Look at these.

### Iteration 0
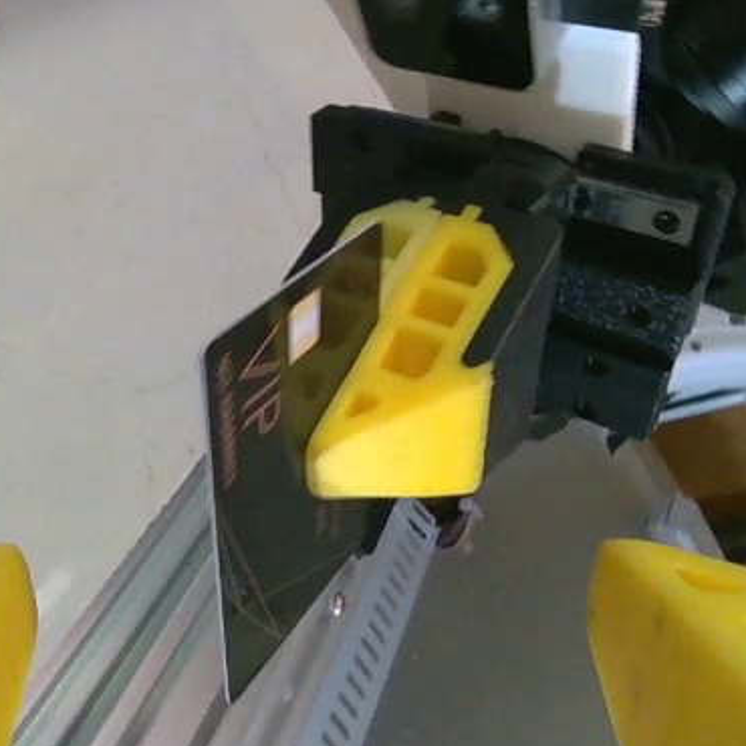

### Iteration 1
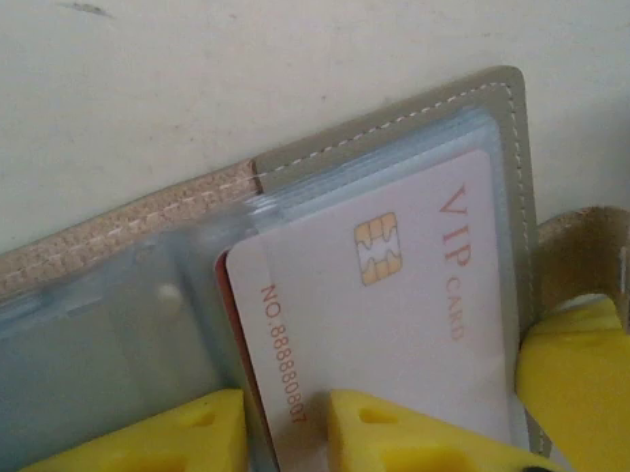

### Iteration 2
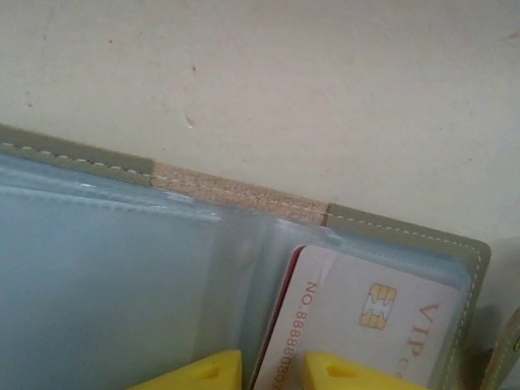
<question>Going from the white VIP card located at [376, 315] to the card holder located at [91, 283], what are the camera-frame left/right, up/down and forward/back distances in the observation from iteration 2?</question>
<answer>65 millimetres to the left, 11 millimetres up, 18 millimetres back</answer>
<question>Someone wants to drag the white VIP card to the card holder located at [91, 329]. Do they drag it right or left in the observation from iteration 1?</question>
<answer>Left</answer>
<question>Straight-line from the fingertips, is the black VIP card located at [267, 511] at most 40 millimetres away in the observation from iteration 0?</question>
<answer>No</answer>
